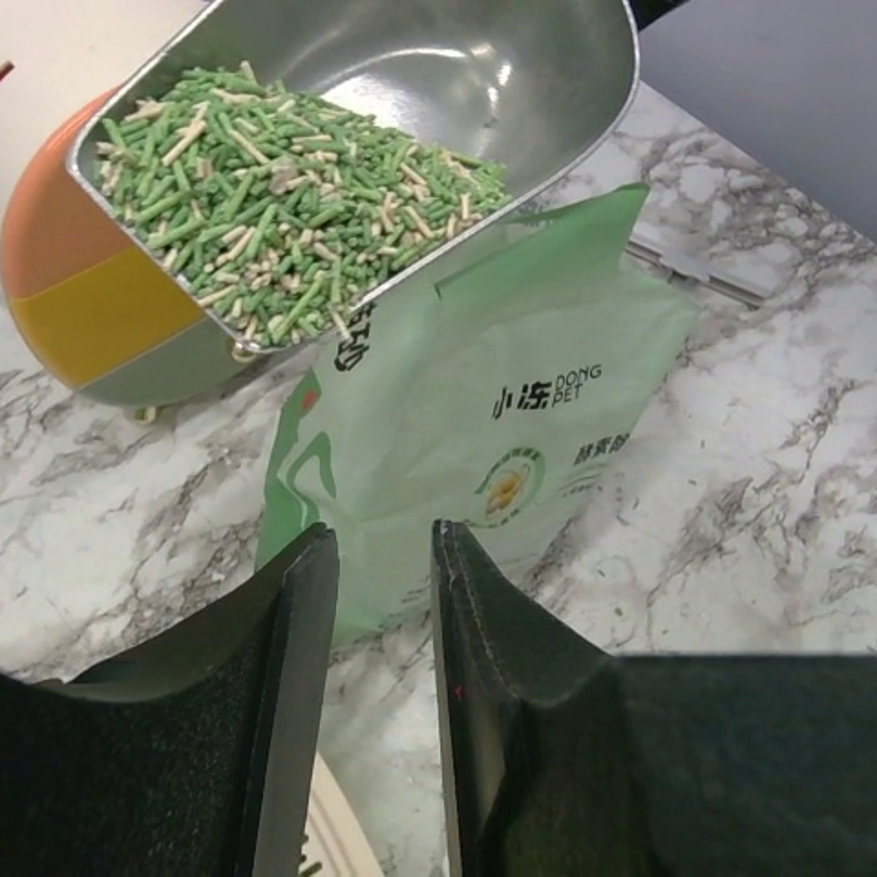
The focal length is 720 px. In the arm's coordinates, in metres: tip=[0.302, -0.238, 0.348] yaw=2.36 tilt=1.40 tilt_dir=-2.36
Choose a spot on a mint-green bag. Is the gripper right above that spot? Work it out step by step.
Mint-green bag: pixel (481, 393)
Where the gripper would land: (371, 750)
Error right in the picture ≈ 0.037 m
Error up in the picture ≈ 0.093 m
Picture right, in the arm's axes = (cos(yaw), sin(yaw)) = (cos(2.36), sin(2.36)) = (-0.710, 0.704)
Picture up, in the arm's axes = (-sin(yaw), cos(yaw)) = (-0.704, -0.710)
Move = error right * picture right + error up * picture up = 0.037 * (-0.710, 0.704) + 0.093 * (-0.704, -0.710) = (-0.092, -0.040) m
New position = tip + move = (0.302, -0.238) + (-0.092, -0.040) = (0.210, -0.278) m
Distance to move = sqrt((-0.092)^2 + (-0.040)^2) = 0.100 m
Lined up (within 0.02 m)? 0.100 >= 0.02, so no
